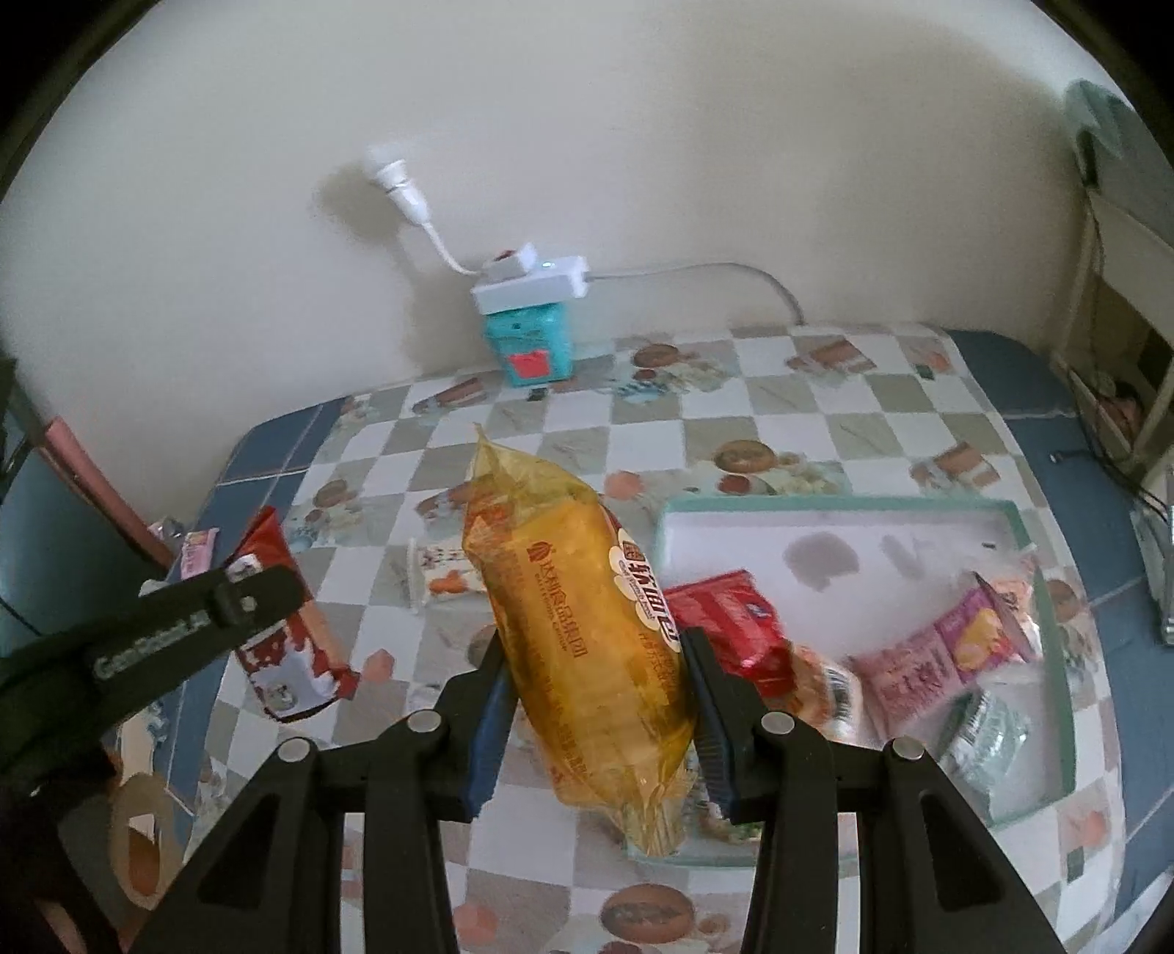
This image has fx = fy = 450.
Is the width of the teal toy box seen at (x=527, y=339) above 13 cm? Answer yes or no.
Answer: no
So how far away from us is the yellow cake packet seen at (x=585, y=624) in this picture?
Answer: about 3.9 in
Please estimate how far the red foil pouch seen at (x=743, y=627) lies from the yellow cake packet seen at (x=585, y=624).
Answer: about 6.4 in
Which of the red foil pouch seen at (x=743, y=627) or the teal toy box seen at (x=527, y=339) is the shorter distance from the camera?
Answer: the red foil pouch
